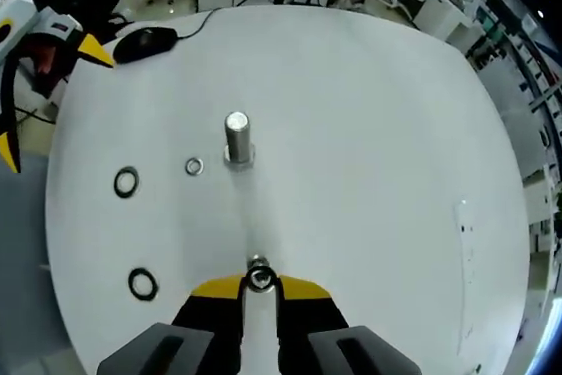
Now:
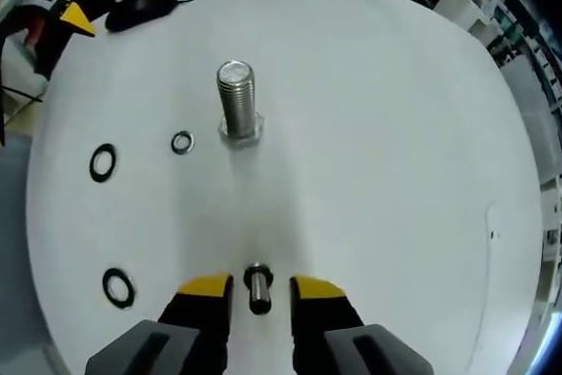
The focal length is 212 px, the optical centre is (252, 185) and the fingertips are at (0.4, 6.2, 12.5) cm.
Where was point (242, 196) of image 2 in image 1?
[241, 211]
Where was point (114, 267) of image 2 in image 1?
[139, 267]
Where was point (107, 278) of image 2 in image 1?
[132, 276]
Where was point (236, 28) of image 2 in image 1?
[231, 64]
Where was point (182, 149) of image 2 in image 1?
[194, 172]
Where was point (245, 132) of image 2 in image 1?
[243, 158]
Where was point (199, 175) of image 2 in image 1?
[207, 193]
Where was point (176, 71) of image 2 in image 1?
[183, 105]
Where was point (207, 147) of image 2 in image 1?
[214, 170]
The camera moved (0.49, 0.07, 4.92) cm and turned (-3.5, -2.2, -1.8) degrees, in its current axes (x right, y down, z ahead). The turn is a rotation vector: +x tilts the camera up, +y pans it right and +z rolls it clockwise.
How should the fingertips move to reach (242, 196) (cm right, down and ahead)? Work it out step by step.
Match in image 1: (241, 211)
Lens distortion: small
Corrected for the turn = (241, 211) rotated by (3.5, 2.2, 1.8) degrees = (249, 198)
Parallax in x = 249 − 242 = 7 px, too small to triangulate
Depth by eye ≈ 14.9 cm
Right of the camera = (x − centre x) × depth ÷ focal length = (242 − 252) × 14.9 ÷ 212 = -0.7 cm
Down from the camera = (y − centre y) × depth ÷ focal length = (196 − 185) × 14.9 ÷ 212 = 0.8 cm
Offset = (right, down, depth) − fingertips = (-0.7, 0.8, 14.9) − (0.4, 6.2, 12.5) = (-1.1, -5.4, 2.4) cm
Between the fingers? no
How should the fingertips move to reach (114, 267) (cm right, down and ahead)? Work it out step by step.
Match in image 1: (139, 267)
Lens distortion: too large to triangulate
Depth by eye ≈ 13.8 cm
Right of the camera ≈ -11.3 cm
Down from the camera ≈ 6.7 cm
Offset = (right, down, depth) − fingertips = (-11.3, 6.7, 13.8) − (0.4, 6.2, 12.5) = (-11.7, 0.5, 1.3) cm
Between the fingers? no
